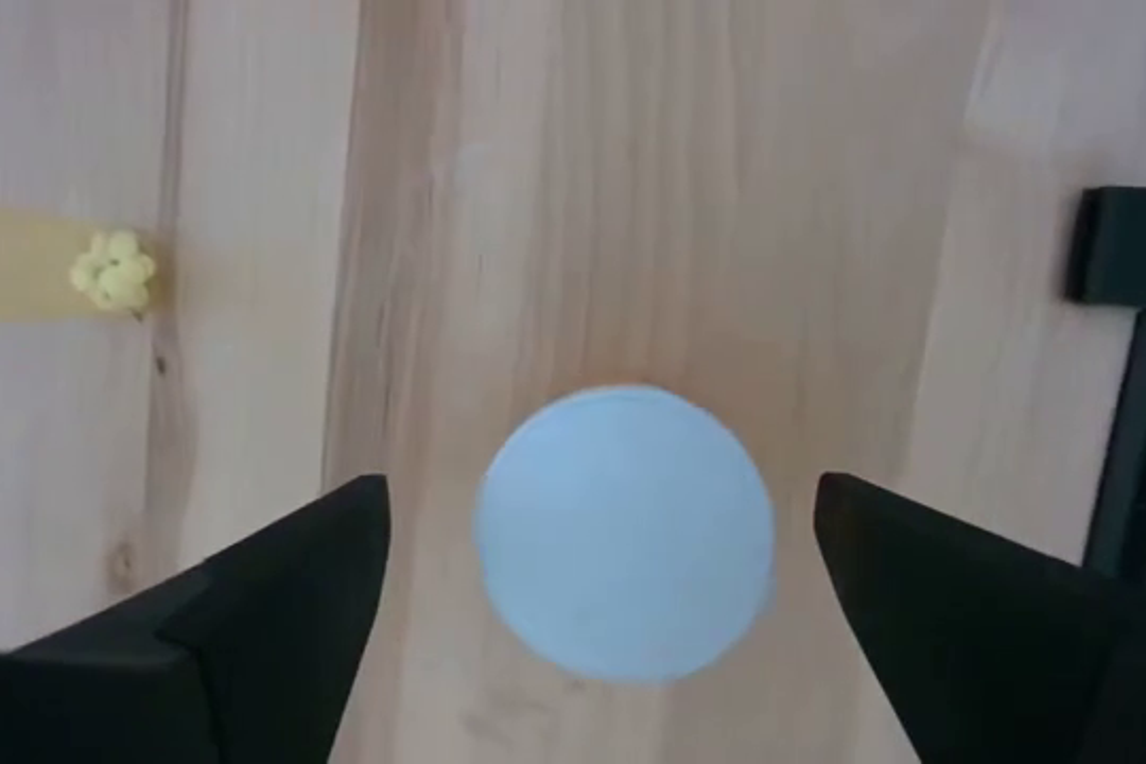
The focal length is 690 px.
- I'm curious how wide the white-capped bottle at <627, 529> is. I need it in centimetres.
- A grasp on the white-capped bottle at <627, 529> requires a jaw opening of about 4 centimetres.
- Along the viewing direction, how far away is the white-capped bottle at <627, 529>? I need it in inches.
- Along the camera's viewing axis, the white-capped bottle at <627, 529> is 4 inches out.
